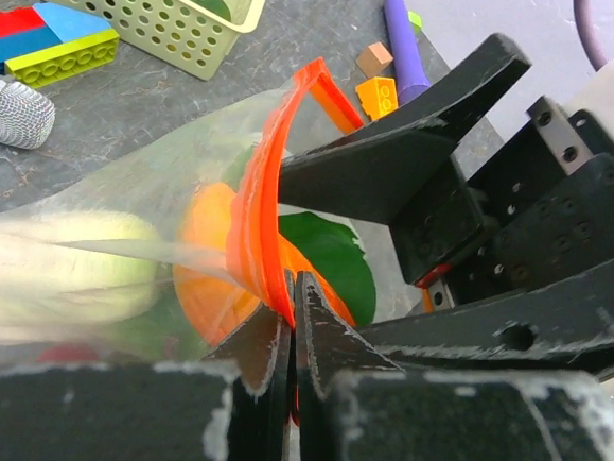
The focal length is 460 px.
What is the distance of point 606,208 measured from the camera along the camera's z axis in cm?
14.0

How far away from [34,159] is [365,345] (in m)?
0.344

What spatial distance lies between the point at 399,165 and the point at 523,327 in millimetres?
93

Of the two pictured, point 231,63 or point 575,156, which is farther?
point 231,63

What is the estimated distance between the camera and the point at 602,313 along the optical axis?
0.119 meters

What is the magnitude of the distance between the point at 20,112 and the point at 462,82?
0.953ft

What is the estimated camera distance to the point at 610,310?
11.9cm

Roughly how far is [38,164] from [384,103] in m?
0.377

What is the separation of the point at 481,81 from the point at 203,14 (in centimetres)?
28.0

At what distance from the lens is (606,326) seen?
11.8cm

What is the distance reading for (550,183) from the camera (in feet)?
0.565

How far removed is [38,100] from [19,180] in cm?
6.0

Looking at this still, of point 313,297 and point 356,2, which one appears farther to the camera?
point 356,2

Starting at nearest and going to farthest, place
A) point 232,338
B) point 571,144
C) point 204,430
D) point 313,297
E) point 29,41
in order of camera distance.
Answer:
1. point 204,430
2. point 232,338
3. point 313,297
4. point 571,144
5. point 29,41

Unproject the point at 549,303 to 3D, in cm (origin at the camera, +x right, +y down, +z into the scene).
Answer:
(6.7, 2.0, 12.8)

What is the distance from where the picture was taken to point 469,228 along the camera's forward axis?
0.186 m

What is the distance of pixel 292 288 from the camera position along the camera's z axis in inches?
5.16

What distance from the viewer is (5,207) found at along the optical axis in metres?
0.320

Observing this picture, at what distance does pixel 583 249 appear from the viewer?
0.144 m

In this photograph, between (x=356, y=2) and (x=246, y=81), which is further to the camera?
(x=356, y=2)

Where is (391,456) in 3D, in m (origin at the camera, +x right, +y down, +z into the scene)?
(0.006, 0.015, 0.030)

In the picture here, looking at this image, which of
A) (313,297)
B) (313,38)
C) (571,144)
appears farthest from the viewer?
(313,38)

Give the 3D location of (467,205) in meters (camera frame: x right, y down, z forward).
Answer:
(0.066, -0.010, 0.189)
